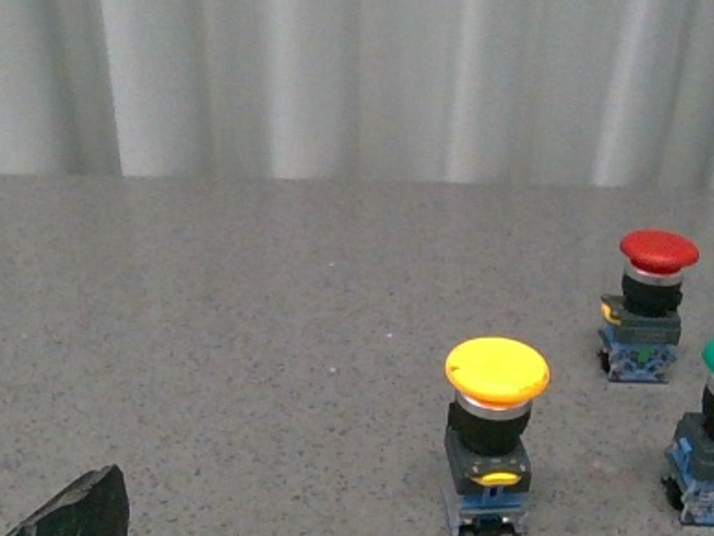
In the photo, the button at [494, 435] is found to the right of the gripper.
The forward offset of the button at [494, 435] from the gripper's fingertips along the tool axis is 13.7 cm.
